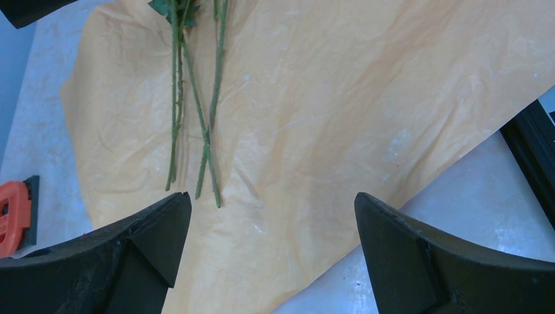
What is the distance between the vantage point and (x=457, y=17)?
208mm

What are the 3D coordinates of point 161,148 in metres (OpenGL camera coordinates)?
(-0.156, 0.013, -0.380)

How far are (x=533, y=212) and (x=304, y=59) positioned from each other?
23.2cm

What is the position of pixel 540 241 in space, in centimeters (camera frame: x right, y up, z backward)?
(17.9, -5.7, -19.1)

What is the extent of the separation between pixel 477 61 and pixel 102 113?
498 mm

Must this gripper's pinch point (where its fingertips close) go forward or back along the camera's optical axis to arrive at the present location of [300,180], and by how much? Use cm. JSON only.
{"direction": "forward", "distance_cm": 11.4}

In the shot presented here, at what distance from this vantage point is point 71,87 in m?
0.53

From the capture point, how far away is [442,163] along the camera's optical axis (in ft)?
0.65

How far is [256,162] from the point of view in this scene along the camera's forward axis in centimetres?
30.7

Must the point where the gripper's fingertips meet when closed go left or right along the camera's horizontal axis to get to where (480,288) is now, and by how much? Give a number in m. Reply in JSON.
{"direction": "right", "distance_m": 0.046}

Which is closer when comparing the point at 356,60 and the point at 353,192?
the point at 353,192

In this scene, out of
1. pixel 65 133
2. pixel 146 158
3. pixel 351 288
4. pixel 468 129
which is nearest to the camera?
pixel 468 129

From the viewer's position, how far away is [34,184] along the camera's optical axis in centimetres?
51.6

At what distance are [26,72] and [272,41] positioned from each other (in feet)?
2.15

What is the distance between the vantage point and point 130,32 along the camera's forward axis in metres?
0.45

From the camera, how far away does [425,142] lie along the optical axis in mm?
204

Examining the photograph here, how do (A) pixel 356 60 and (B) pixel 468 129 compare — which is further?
(A) pixel 356 60

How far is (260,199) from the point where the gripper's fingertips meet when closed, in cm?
15.0

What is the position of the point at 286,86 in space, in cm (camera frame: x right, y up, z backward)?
(1.0, 7.7, -30.3)

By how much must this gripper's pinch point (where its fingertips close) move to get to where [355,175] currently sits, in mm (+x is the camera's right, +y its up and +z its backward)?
(67, 7, -81)

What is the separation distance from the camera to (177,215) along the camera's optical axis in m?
0.13

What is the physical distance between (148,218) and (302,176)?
17.5 centimetres

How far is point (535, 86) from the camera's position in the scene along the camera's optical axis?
0.18 m

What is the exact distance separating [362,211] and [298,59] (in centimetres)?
21.4

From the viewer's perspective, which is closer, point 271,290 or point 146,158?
point 271,290

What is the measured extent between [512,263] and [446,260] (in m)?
0.01

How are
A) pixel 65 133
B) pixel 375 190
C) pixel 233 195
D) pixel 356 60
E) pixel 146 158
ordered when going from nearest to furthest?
1. pixel 375 190
2. pixel 356 60
3. pixel 233 195
4. pixel 146 158
5. pixel 65 133
